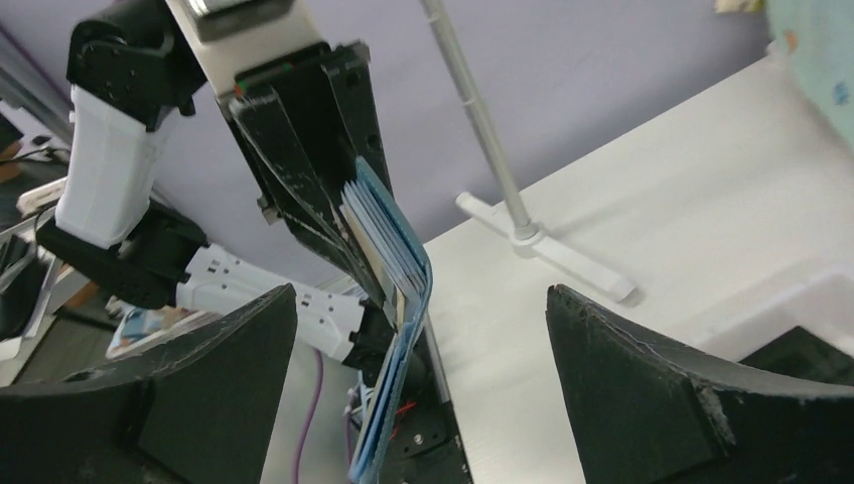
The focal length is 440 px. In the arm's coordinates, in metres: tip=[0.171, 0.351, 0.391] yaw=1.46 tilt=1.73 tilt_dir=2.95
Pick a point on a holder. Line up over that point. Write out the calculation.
Holder: pixel (395, 247)
Going straight down, the gripper lands: below the image
Error right in the image ≈ -0.015 m
Error up in the image ≈ 0.039 m
Image right, in the arm's axes = (cos(yaw), sin(yaw)) = (cos(1.46), sin(1.46)) = (0.111, 0.994)
Image up, in the arm's axes = (-sin(yaw), cos(yaw)) = (-0.994, 0.111)
Move = error right × image right + error up × image up = -0.015 × (0.111, 0.994) + 0.039 × (-0.994, 0.111) = (-0.040, -0.011) m
Target = tip + move = (0.171, 0.351) + (-0.040, -0.011) = (0.131, 0.340) m
Distance to move = √((-0.040)² + (-0.011)²) = 0.041 m
Lined up before moving (within 0.02 m)? 0.041 ≥ 0.02, so no
